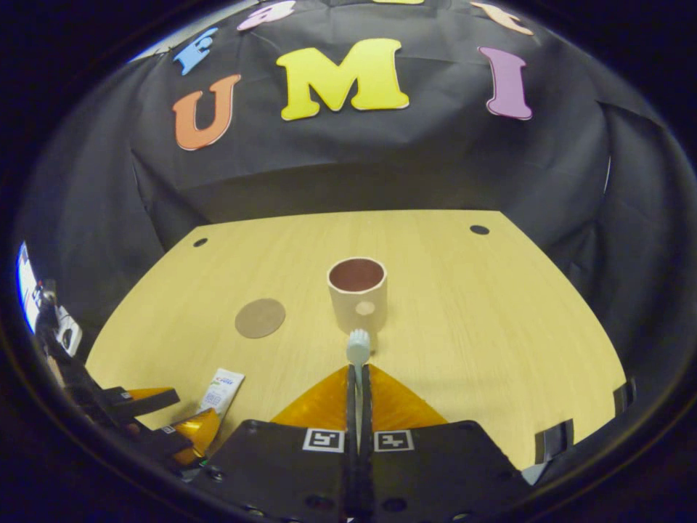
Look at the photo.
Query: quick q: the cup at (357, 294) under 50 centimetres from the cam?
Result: yes
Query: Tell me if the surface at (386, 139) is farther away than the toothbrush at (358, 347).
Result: yes
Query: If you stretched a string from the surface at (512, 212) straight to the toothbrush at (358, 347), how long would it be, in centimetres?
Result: 73.8
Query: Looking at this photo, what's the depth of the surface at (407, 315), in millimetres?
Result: 336
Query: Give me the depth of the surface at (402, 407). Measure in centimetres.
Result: 8.5
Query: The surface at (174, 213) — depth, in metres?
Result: 0.716
